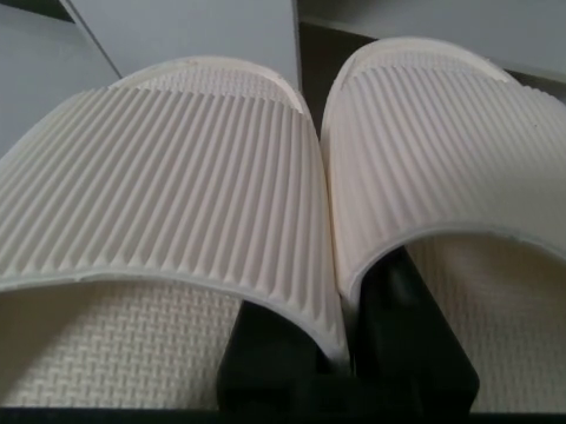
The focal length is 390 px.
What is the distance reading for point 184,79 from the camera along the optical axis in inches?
6.19

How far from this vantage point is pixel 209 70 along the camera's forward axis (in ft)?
0.532

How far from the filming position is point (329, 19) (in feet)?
1.374

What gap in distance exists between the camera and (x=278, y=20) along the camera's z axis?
34.4 centimetres

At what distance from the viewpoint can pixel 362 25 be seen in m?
0.404

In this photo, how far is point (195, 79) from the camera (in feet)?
0.518

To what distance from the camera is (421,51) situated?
16.2 centimetres

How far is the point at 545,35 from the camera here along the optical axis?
1.183 ft

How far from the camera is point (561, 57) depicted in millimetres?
353
